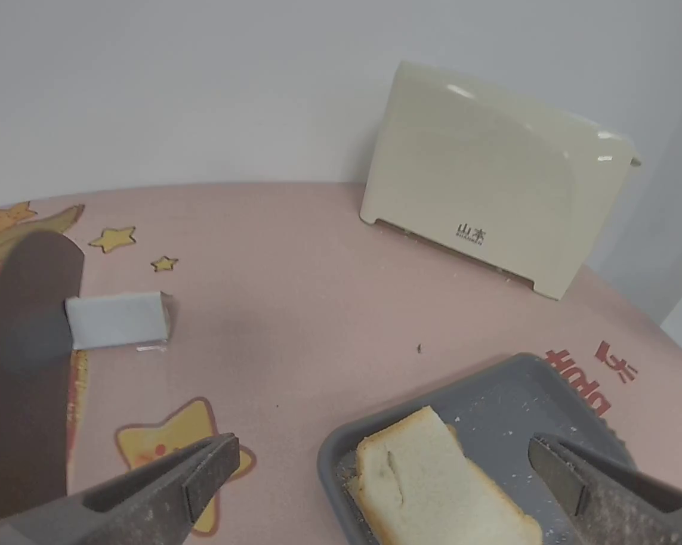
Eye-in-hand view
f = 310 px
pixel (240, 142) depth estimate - 0.393 meters.
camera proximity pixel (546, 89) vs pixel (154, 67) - Pixel (154, 67).
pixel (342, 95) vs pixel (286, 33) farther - Pixel (342, 95).
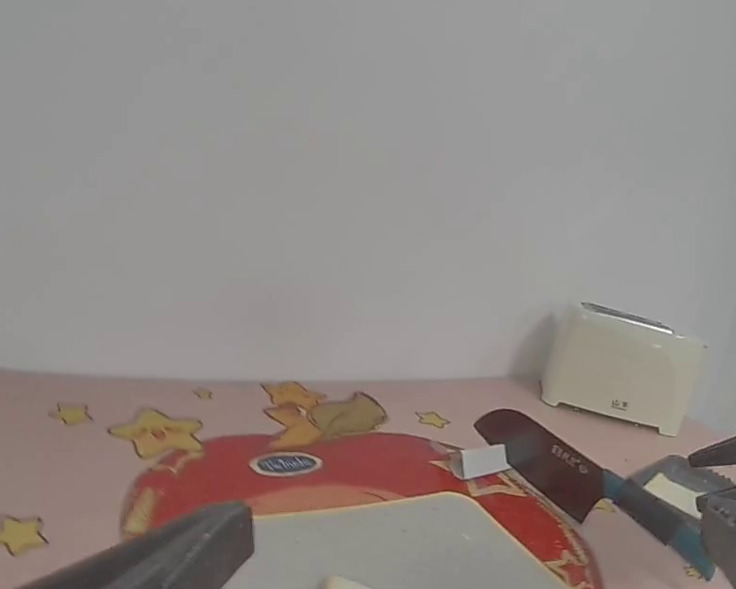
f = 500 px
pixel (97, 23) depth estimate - 0.361 meters.
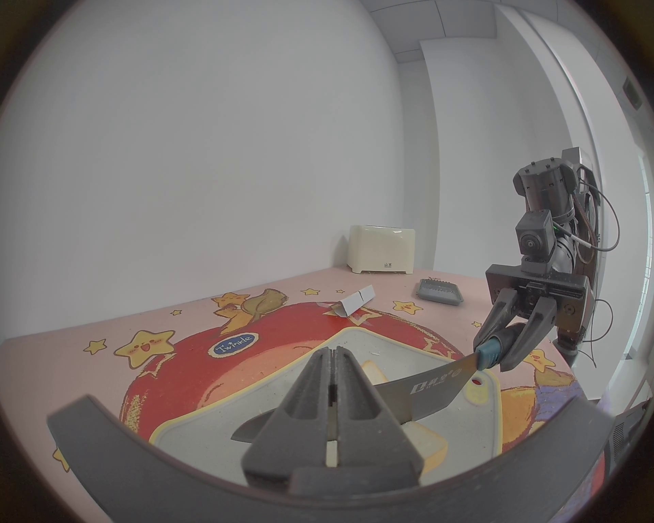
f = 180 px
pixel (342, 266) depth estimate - 0.637 meters.
